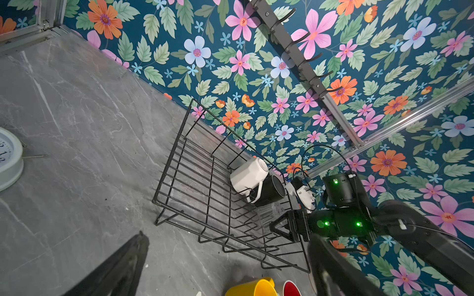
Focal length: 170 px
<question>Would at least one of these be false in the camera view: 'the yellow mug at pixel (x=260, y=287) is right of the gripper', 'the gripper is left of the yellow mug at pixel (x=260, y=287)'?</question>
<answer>no</answer>
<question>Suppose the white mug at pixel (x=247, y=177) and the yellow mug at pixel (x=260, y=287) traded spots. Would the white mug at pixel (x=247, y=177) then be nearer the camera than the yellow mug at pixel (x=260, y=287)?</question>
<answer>yes</answer>
